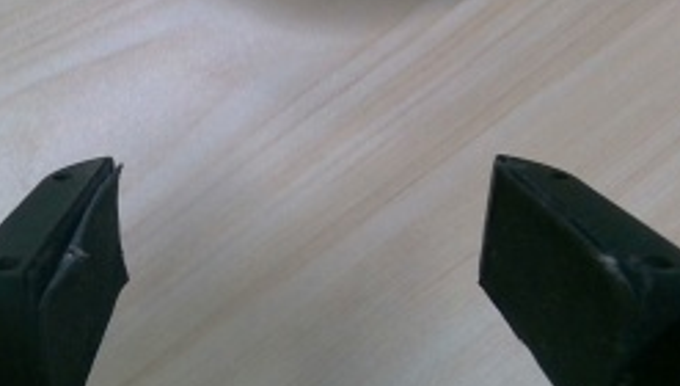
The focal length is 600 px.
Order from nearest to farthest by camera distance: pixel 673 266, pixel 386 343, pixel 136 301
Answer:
pixel 673 266 < pixel 136 301 < pixel 386 343

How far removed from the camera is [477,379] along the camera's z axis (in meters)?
0.170

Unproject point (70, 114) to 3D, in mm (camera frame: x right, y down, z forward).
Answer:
(-66, -19, 138)

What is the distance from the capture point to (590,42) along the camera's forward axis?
0.195 meters

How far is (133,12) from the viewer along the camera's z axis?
14.5 centimetres

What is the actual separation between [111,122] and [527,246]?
9.9cm

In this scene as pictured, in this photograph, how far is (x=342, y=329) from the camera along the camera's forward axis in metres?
0.158

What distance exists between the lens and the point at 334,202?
160 millimetres

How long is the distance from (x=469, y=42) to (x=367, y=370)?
0.317 feet

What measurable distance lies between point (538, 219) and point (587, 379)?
0.022 meters

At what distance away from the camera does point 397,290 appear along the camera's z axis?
6.46 inches

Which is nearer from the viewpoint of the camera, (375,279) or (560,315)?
(560,315)

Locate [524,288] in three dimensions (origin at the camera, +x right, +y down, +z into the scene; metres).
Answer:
(0.027, 0.014, 0.095)

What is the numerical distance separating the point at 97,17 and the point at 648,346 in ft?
0.433

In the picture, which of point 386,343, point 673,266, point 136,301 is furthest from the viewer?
point 386,343

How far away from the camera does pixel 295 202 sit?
15.6 centimetres

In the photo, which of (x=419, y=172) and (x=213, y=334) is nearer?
(x=213, y=334)

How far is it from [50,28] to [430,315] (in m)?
0.123

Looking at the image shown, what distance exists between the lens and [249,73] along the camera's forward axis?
0.508 ft

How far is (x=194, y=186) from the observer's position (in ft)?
0.483

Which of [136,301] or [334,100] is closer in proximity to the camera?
[136,301]

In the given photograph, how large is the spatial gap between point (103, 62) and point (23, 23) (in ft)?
0.071

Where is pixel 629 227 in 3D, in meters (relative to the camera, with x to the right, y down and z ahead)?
(0.036, 0.004, 0.083)
